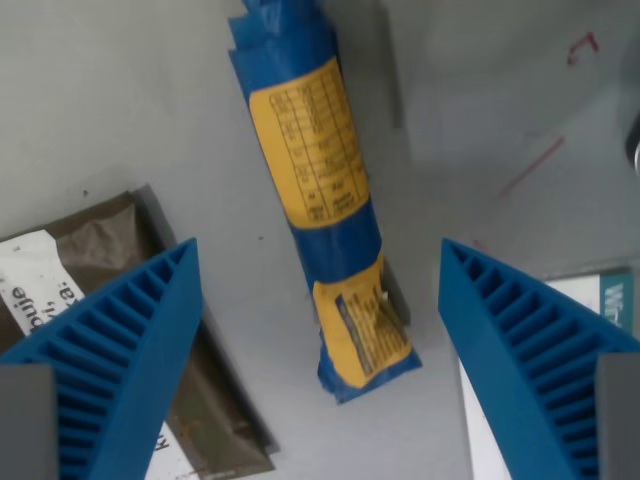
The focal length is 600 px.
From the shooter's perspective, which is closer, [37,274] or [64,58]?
[64,58]

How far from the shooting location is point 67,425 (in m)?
0.09

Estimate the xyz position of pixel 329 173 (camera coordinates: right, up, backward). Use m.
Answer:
(0.002, 0.024, -0.199)

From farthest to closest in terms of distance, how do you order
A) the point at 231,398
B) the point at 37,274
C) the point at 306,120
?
the point at 231,398, the point at 37,274, the point at 306,120

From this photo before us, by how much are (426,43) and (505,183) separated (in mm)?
61

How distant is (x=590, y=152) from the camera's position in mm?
227

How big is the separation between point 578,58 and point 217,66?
0.418 feet

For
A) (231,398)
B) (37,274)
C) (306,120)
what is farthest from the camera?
(231,398)

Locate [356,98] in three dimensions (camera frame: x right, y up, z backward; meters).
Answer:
(0.012, 0.054, -0.221)

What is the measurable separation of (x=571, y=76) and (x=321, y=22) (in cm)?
9.3

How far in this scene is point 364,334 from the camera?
22.5 cm

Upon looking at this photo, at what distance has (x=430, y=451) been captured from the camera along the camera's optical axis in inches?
11.25

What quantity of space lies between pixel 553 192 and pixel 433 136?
52mm

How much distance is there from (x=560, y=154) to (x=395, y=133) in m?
0.06

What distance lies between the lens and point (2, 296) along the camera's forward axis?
0.26 meters

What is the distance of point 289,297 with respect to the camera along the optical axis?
0.838 ft

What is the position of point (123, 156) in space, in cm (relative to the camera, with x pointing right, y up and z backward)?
(-7.7, 3.5, -23.3)

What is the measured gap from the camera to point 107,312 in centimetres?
11.7

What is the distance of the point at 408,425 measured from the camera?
0.28 m

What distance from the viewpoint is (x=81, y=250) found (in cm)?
24.2

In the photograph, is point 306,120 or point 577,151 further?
point 577,151

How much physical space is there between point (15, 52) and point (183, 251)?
131mm

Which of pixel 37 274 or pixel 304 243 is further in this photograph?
pixel 37 274
